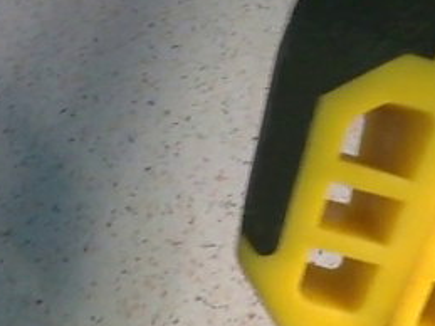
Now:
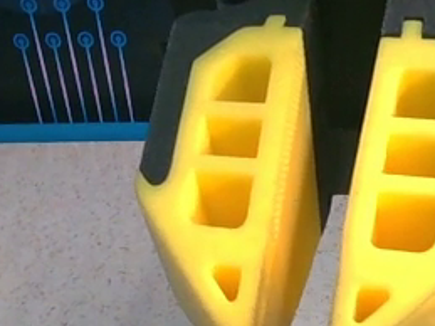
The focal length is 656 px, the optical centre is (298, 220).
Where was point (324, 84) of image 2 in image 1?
moved
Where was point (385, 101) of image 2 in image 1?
moved
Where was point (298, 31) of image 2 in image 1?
moved
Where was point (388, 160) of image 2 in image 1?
moved
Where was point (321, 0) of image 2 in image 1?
moved
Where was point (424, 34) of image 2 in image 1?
moved
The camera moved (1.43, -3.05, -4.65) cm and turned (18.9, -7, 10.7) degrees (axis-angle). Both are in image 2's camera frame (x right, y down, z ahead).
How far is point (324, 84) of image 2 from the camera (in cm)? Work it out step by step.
In image 1: it moved, so can't triangulate
Depth ≈ 14.9 cm
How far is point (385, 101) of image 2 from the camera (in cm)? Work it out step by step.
In image 1: it moved, so can't triangulate
Depth ≈ 11.1 cm
